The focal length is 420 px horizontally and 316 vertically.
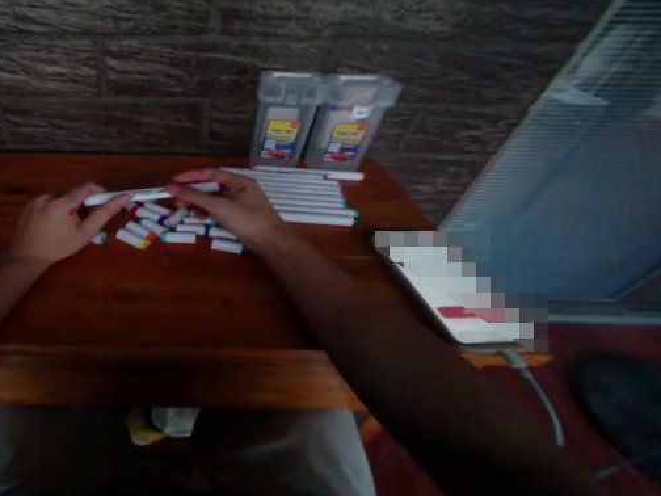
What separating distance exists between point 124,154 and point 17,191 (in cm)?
19.3

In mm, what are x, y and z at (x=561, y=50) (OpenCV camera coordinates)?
(282, -340, 626)

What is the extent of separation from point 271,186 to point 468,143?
1.141ft

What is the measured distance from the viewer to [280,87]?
1.587 feet

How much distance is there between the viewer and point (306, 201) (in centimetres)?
53.3

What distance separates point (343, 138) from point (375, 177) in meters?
0.097

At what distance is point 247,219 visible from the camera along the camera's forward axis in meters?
0.393

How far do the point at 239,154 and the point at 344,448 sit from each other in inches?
18.99

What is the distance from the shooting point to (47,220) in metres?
0.325

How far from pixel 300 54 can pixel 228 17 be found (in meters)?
0.113

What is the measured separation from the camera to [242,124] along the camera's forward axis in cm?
58.5

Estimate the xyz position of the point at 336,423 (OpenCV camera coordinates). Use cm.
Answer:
(-0.5, 24.0, 52.5)

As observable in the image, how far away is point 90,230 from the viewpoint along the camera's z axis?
0.364 m

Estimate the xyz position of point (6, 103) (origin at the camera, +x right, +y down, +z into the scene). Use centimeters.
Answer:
(-43.2, -26.0, 44.2)

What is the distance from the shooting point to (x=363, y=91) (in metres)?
0.515

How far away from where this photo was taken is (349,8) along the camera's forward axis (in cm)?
48.3

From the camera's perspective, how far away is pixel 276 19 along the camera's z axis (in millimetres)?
464
